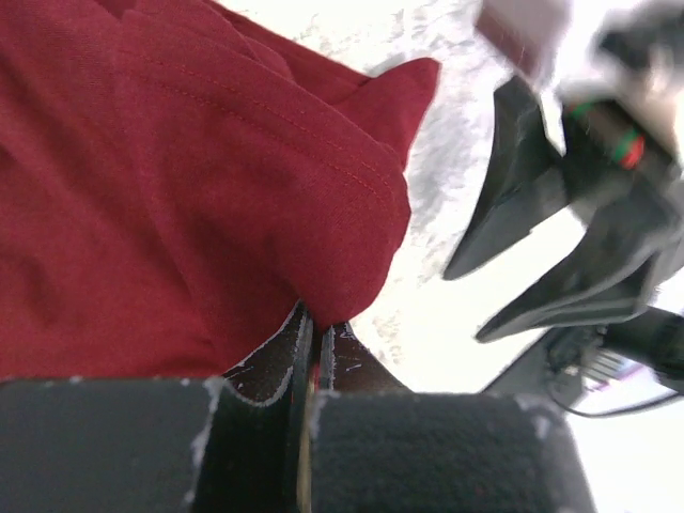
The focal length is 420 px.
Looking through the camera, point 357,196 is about 5.8 inches away.
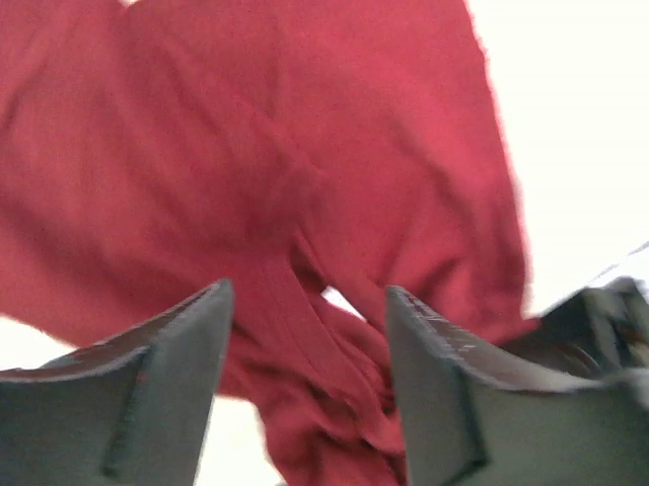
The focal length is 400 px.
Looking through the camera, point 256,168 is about 9.5 inches away.
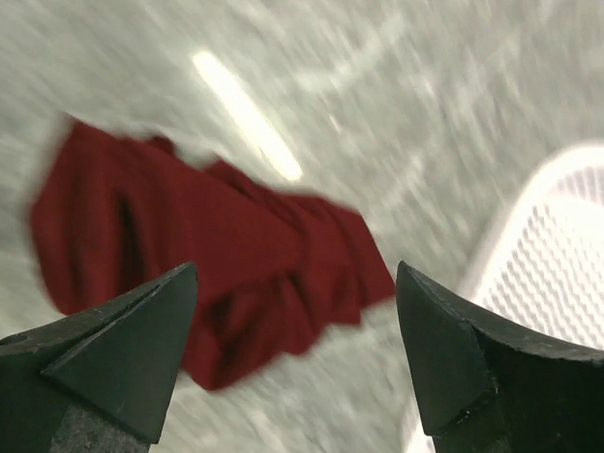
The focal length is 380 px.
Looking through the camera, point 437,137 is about 14.7 inches away.
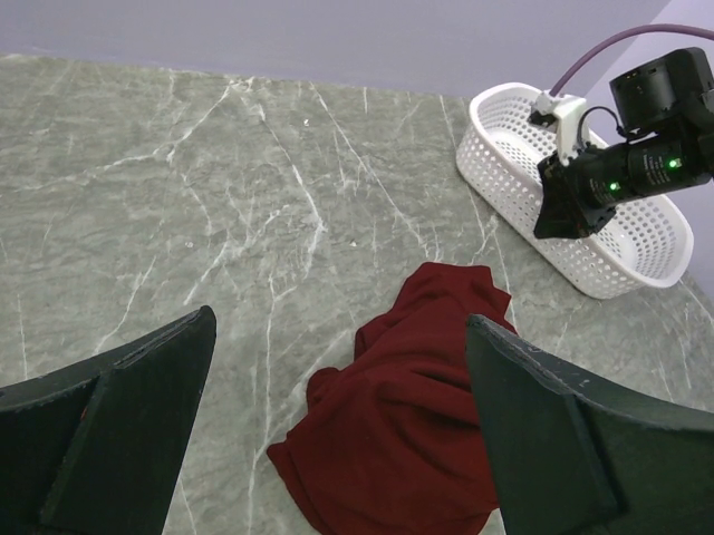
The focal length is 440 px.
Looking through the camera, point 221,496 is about 12.9 inches away.
